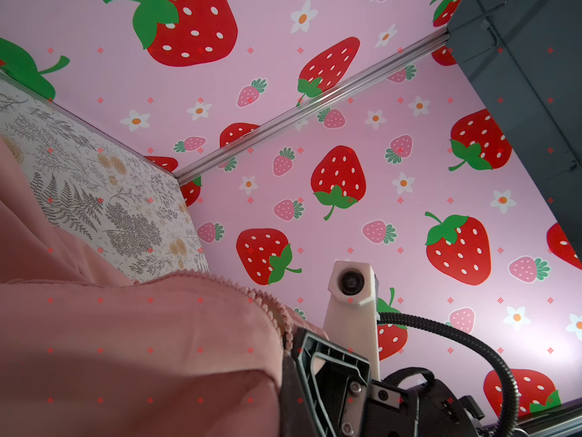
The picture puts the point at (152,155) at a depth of 66 cm.
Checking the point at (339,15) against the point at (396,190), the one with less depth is the point at (339,15).
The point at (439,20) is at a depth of 74 cm.
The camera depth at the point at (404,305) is 70 cm.
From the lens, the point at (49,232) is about 23 cm away.
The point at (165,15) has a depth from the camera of 40 cm.
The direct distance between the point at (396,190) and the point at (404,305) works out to 31 cm.
